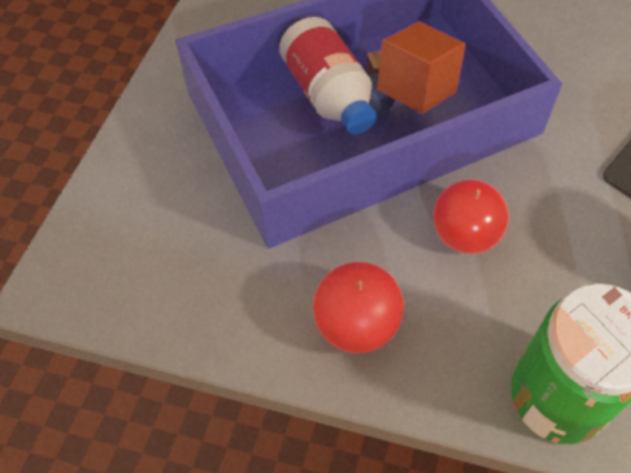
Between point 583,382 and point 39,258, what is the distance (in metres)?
0.455

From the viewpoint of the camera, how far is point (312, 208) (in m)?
0.626

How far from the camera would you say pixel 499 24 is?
27.02 inches

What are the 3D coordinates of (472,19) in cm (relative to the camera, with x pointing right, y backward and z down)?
(16.3, -73.2, -22.7)

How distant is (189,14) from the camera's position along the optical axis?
0.798m

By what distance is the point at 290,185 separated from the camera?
59.2cm

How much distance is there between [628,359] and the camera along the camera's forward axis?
456 mm

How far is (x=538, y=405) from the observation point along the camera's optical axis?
0.520 meters

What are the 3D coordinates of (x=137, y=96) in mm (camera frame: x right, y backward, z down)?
(-176, -739, -140)

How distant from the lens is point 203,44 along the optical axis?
684mm

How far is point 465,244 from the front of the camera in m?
0.605

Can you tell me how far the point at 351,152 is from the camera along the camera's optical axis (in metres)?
0.696

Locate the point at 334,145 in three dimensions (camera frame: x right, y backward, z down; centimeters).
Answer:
(1.9, -70.1, -8.9)
